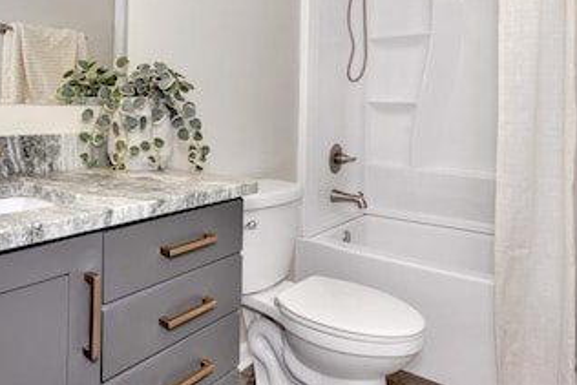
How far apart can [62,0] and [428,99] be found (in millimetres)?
1995

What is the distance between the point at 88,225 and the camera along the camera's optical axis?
2.62 feet

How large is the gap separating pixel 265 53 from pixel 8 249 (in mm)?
1543

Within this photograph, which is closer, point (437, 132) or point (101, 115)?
point (101, 115)

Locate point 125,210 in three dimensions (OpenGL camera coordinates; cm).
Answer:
(-30, -3, -86)

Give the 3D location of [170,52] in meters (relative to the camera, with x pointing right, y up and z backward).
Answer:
(-0.40, 0.48, -1.56)

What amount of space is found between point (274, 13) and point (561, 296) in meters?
1.55

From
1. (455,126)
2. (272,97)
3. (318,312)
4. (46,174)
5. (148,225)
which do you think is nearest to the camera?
(148,225)

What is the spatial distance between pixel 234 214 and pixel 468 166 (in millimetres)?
1825

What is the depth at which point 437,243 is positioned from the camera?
2.71 metres

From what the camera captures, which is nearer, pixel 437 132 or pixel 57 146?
pixel 57 146

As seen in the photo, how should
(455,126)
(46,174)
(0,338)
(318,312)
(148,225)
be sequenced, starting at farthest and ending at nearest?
(455,126), (318,312), (46,174), (148,225), (0,338)

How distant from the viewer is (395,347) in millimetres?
1556

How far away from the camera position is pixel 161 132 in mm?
1397

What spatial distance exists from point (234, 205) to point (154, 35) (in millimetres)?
703

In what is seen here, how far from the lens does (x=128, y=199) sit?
92 centimetres

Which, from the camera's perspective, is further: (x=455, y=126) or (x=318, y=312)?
(x=455, y=126)

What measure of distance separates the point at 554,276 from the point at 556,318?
149 mm

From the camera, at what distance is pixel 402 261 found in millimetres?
2131

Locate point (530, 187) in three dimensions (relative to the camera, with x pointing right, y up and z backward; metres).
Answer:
(0.89, 0.04, -1.92)

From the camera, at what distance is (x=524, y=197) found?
1932mm

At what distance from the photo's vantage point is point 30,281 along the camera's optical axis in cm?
74

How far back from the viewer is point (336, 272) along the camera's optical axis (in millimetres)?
2274
